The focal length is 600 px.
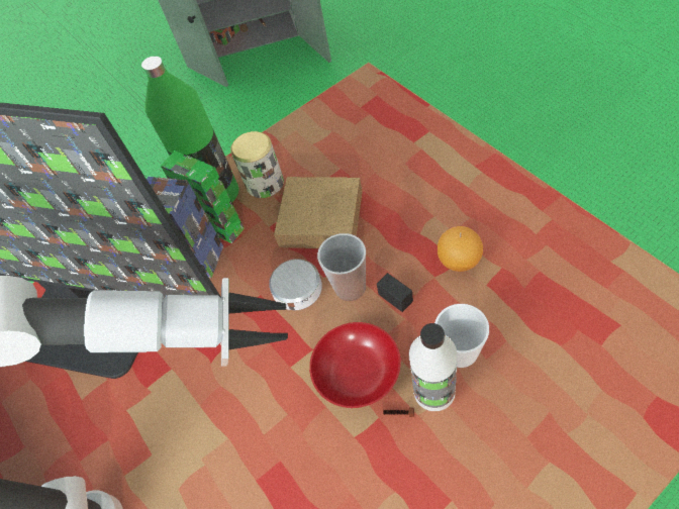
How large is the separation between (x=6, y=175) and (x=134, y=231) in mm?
143

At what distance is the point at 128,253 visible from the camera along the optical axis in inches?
30.34

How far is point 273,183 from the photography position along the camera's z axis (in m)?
1.13

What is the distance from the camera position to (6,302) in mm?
540

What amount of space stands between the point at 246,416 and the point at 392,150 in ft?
1.88

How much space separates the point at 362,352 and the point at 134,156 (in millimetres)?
1814

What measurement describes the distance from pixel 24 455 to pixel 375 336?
56.2 centimetres

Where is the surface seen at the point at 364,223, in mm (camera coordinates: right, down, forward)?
(46, -56, 1092)

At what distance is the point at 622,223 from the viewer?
1.95 metres

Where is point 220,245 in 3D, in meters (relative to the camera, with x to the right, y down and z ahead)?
(-0.212, -0.015, 1.094)

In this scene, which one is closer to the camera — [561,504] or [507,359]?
[561,504]

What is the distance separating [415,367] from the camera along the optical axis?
0.78m

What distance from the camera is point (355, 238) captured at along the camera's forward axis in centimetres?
94.9

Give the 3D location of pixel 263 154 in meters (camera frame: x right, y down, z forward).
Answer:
(-0.134, -0.178, 1.072)

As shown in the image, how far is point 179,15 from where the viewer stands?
2419 mm

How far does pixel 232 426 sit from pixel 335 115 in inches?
26.14

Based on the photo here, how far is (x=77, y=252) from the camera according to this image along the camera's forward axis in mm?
808

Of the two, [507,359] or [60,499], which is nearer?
[60,499]

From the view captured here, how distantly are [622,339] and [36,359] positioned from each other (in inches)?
37.15

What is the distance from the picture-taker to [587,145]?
2.15 metres

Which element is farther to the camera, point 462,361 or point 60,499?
point 462,361
